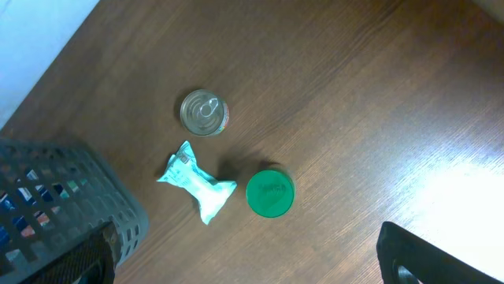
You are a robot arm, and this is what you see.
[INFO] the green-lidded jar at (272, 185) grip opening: 2.7 in
